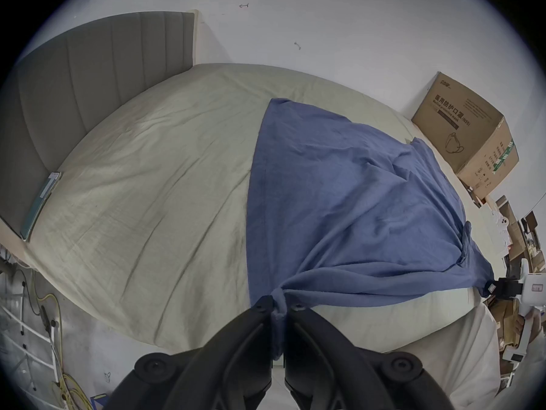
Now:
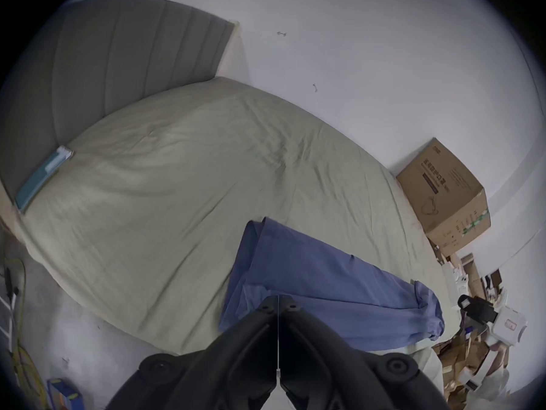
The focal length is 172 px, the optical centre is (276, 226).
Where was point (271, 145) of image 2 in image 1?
[256, 101]
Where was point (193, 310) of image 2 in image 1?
[161, 289]
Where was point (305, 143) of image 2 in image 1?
[297, 94]
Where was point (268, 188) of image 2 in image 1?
[253, 138]
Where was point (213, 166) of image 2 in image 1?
[188, 133]
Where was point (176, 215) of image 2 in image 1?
[147, 188]
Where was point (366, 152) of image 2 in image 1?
[372, 98]
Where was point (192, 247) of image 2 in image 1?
[162, 216]
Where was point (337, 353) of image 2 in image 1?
on the gripper
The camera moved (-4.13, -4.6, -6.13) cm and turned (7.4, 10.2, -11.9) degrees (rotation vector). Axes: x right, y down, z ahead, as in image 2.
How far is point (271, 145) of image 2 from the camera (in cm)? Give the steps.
Match in image 1: (256, 101)
Lens distortion: too large to triangulate
Depth ≈ 43.5 cm
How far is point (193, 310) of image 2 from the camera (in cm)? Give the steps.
Match in image 1: (161, 289)
Lens distortion: too large to triangulate
Depth ≈ 15.7 cm
